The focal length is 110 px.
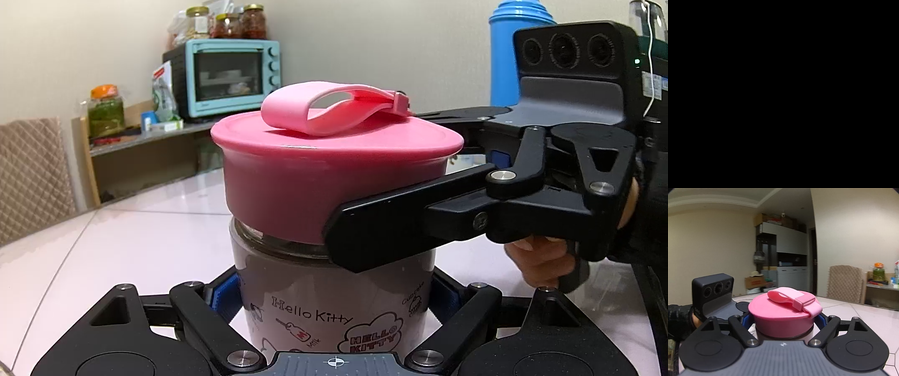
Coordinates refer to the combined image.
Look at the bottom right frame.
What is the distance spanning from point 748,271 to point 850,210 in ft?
7.51

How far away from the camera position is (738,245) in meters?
2.12

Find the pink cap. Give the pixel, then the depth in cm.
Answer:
(784, 316), 9.4 cm

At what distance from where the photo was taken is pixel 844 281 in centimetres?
104.3

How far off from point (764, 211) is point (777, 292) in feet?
9.09

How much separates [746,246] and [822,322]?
8.269ft

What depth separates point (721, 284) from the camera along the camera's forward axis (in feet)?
0.53

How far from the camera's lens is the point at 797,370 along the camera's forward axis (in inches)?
1.33

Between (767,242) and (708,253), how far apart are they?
4.747 ft

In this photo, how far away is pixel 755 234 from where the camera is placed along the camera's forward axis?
7.687 feet

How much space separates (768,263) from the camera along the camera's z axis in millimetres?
2679

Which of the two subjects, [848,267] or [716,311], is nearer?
[716,311]

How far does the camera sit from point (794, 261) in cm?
311.4

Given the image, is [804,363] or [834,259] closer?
[804,363]

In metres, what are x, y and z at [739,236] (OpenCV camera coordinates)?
(-0.998, -1.124, 2.103)

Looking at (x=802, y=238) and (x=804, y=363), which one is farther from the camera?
(x=802, y=238)

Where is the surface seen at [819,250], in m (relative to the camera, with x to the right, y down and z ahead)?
(0.507, -0.487, 1.391)

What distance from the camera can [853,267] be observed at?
96.6cm
